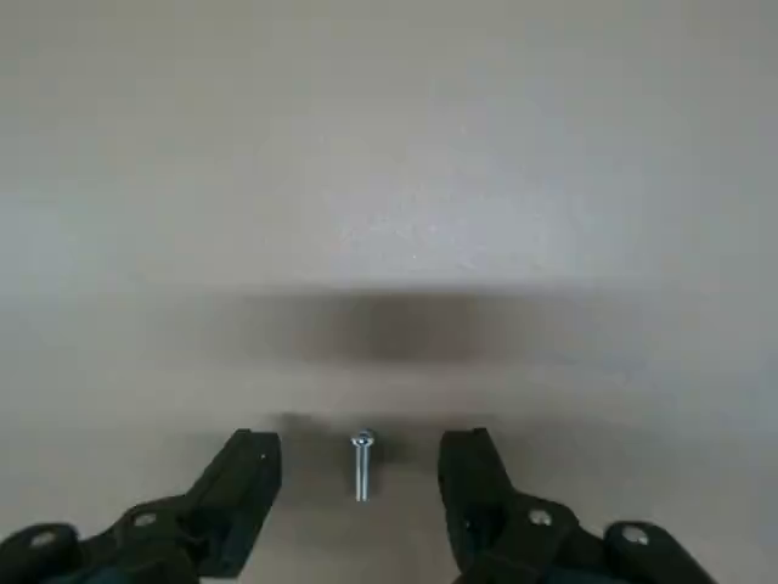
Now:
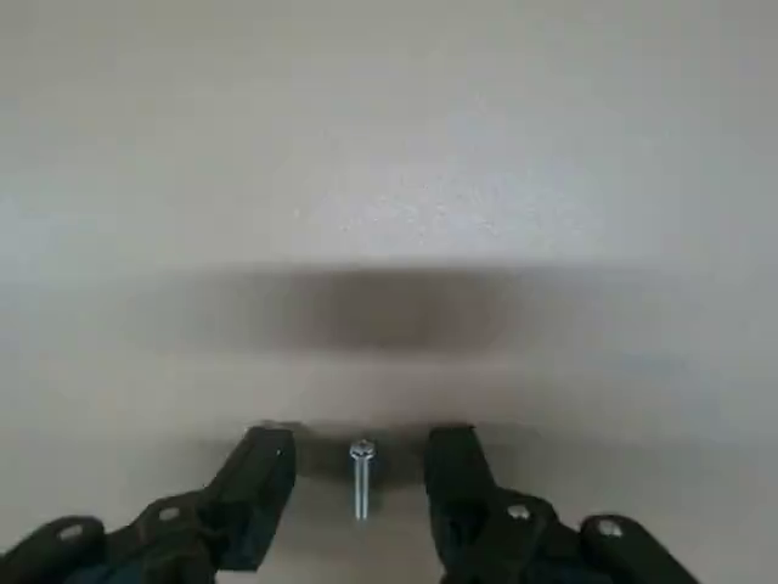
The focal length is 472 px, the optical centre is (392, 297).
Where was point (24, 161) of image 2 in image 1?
[77, 186]
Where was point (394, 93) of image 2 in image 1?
[393, 132]
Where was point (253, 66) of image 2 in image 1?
[274, 108]
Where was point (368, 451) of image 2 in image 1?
[369, 440]
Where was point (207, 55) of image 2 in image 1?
[235, 99]
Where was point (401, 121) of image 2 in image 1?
[399, 155]
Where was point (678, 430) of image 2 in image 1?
[639, 423]
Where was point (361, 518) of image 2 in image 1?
[362, 500]
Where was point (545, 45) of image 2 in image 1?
[521, 93]
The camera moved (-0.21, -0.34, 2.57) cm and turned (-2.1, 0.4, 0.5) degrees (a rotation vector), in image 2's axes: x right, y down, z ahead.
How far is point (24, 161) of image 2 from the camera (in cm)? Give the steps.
Match in image 1: (77, 186)
Lens distortion: small
With the camera's turn undone = (77, 186) rotated by (2.1, -0.4, -0.5) degrees = (68, 170)
Shift in x = 68 − 24 = 44 px
Pixels from centre = 68 − 392 = -324 px
Depth = (focal length × move right − pixels from centre × move ahead) / shift = (472 × (-0.21) − (-324) × 2.57) / 44 = (-99.12 − (-832.68)) / 44 = 733.56 / 44 = 16.7 cm
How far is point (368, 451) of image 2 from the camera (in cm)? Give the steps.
Match in image 1: (369, 440)
Lens distortion: small
With the camera's turn undone = (369, 440) rotated by (2.1, -0.4, -0.5) degrees = (367, 422)
Shift in y = 422 − 451 = -29 px
Pixels from centre = 422 − 297 = 125 px
Depth = (focal length × move down − pixels from centre × move ahead) / shift = (472 × (-0.34) − 125 × 2.57) / (-29) = (-160.48 − 321.25) / (-29) = -481.73 / (-29) = 16.6 cm
